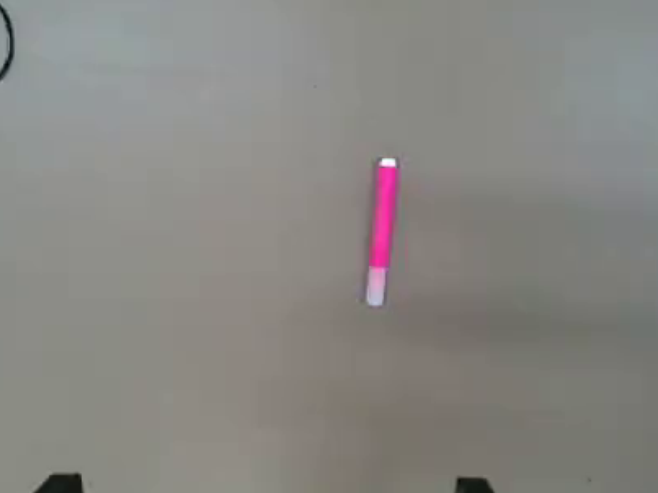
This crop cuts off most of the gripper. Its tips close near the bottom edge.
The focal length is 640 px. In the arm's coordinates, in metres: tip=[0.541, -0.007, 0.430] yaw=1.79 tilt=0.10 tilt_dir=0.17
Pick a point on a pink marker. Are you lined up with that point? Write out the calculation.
Pink marker: at (389, 165)
Going straight down, the gripper lands at: (307, 231)
Gap right in the picture ≈ 0.071 m
Gap up in the picture ≈ 0.060 m
Picture right, in the arm's axes = (cos(yaw), sin(yaw)) = (cos(1.79), sin(1.79)) = (-0.217, 0.976)
Picture up, in the arm's axes = (-sin(yaw), cos(yaw)) = (-0.976, -0.217)
Move = gap right * picture right + gap up * picture up = 0.071 * (-0.217, 0.976) + 0.060 * (-0.976, -0.217) = (-0.074, 0.056) m
New position = tip + move = (0.541, -0.007) + (-0.074, 0.056) = (0.467, 0.049) m
Distance to move = sqrt((-0.074)^2 + 0.056^2) = 0.093 m
Lined up (within 0.02 m)? 0.093 >= 0.02, so no
